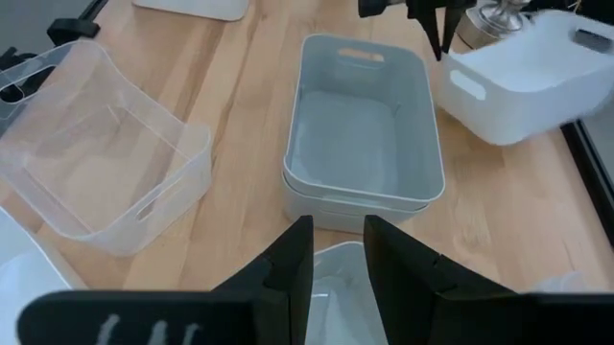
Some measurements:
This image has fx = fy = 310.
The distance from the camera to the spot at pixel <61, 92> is 37 centimetres.
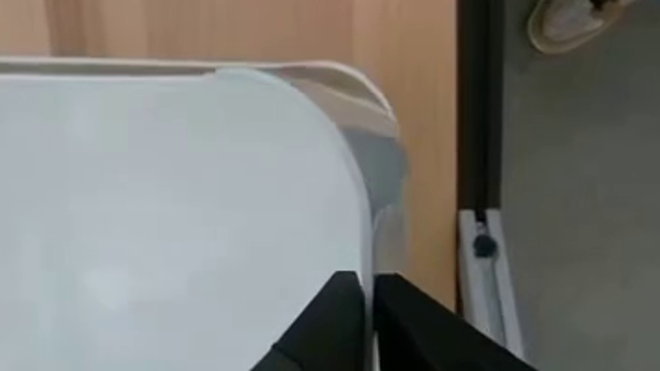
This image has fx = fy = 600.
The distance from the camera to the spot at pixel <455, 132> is 28 centimetres.
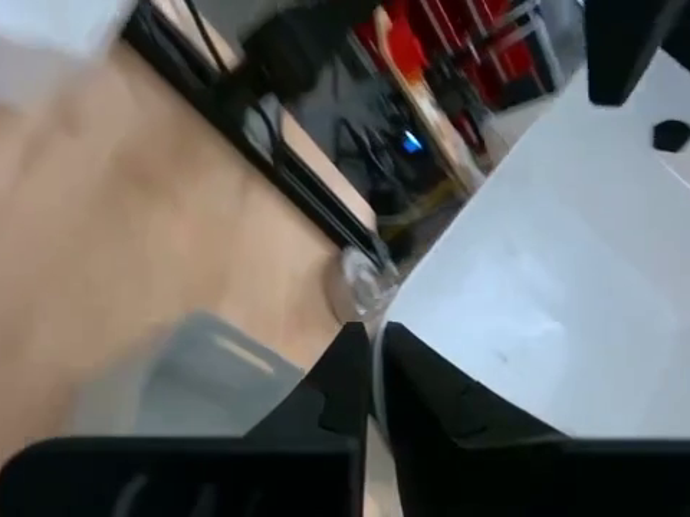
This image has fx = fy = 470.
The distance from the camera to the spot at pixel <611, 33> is 15 centimetres.
